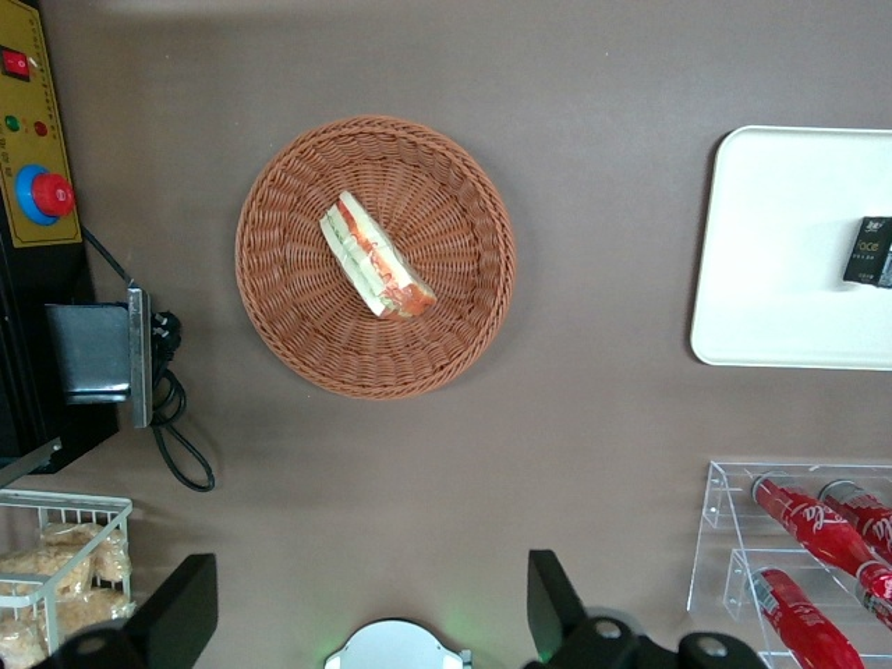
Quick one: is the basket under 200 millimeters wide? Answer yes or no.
No
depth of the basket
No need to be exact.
Roughly 602 millimeters from the viewpoint.
